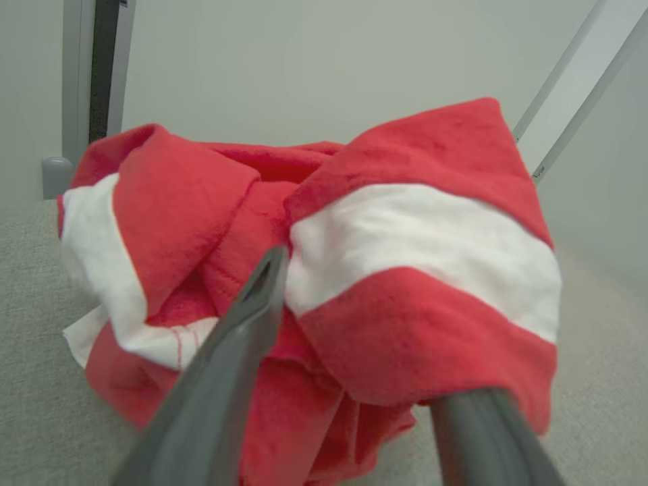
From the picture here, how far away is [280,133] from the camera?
650 millimetres

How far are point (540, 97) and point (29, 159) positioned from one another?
1271 mm

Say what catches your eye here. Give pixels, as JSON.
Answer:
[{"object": "clothing", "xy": [413, 244]}]

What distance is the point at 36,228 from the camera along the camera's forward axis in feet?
0.816

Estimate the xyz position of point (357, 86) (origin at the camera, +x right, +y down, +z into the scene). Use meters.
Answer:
(0.067, -0.319, 0.662)

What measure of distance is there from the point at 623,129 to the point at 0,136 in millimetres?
1312

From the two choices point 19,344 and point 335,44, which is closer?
point 19,344

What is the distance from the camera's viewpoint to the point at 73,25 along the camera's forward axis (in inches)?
16.23

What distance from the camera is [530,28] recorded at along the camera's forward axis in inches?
31.09

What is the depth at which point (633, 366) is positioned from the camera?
34.8 centimetres

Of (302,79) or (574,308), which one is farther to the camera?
(302,79)

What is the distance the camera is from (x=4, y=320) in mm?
181

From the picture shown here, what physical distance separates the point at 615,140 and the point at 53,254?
1.192 meters

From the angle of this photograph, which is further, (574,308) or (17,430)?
(574,308)

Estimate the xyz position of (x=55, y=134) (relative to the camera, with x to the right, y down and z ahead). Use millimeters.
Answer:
(-382, -154, 476)

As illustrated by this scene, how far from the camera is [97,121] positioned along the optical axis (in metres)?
0.494

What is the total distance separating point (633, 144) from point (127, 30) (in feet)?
3.739

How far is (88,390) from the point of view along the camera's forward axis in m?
0.159
